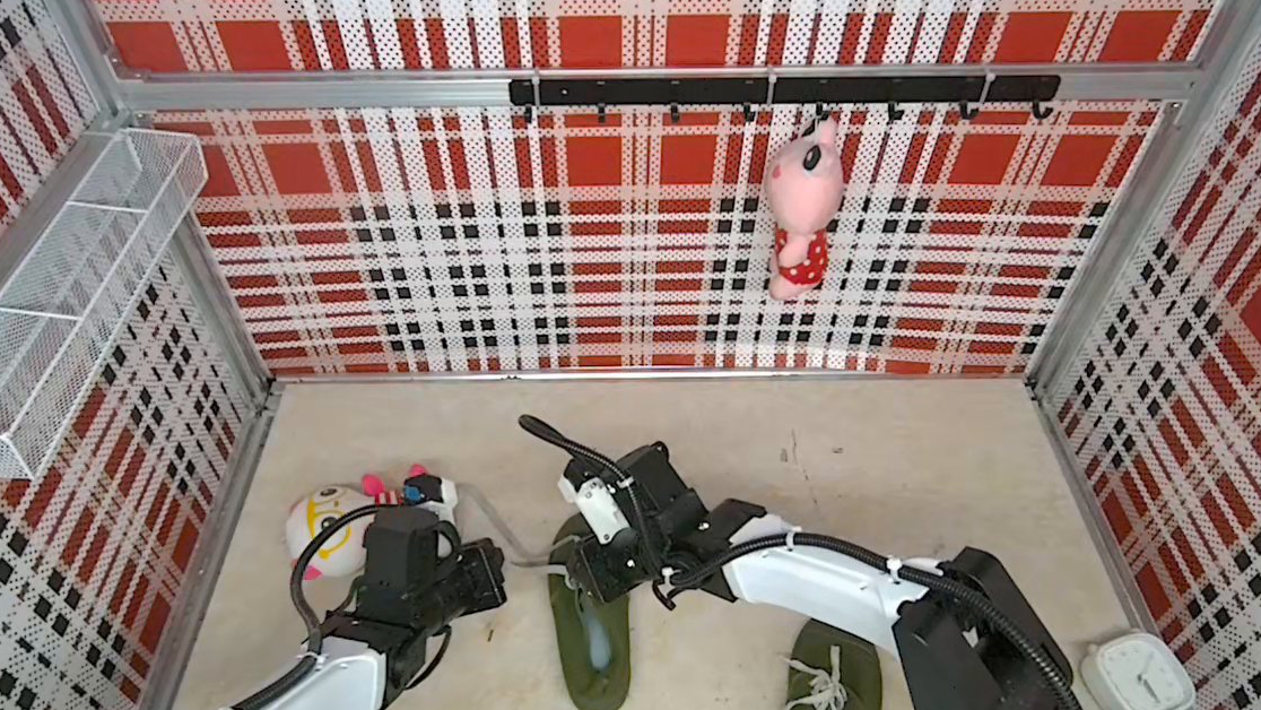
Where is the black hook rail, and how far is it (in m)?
(968, 94), 0.908 m
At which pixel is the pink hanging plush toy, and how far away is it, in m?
(803, 165), 0.919 m
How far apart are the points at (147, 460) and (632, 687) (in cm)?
64.3
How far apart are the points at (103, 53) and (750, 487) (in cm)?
89.2
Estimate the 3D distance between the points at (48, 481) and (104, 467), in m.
0.092
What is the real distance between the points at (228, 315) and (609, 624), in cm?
69.3
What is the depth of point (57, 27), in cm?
84.4
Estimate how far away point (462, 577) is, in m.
0.803
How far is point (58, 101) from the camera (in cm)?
84.6
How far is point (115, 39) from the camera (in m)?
0.886
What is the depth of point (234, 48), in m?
0.897
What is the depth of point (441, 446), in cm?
116.6
